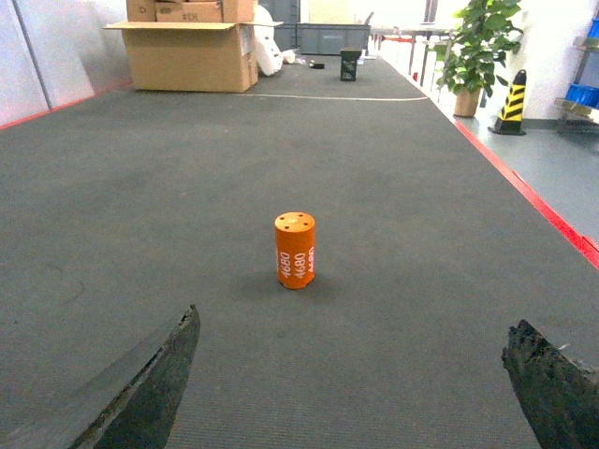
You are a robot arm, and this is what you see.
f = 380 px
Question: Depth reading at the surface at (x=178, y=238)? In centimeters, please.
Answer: 52.0 centimetres

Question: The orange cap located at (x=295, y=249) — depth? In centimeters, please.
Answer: 40.2 centimetres

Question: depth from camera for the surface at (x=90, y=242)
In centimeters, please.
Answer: 51.1 centimetres

